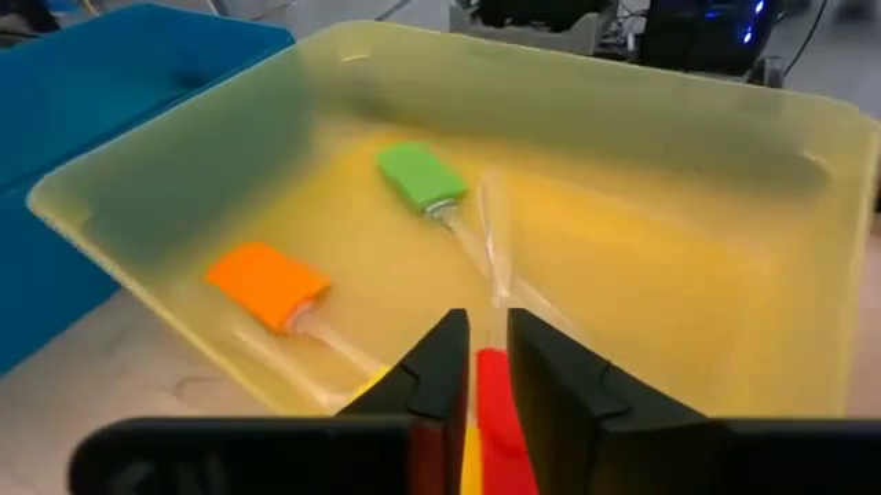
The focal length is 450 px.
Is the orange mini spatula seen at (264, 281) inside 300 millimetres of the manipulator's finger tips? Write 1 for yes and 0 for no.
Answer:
1
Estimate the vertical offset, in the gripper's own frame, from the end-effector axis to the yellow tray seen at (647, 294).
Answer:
down 28 millimetres
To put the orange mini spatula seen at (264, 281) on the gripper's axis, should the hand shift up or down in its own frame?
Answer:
down
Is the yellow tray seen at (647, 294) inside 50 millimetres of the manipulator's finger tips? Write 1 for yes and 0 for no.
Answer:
0
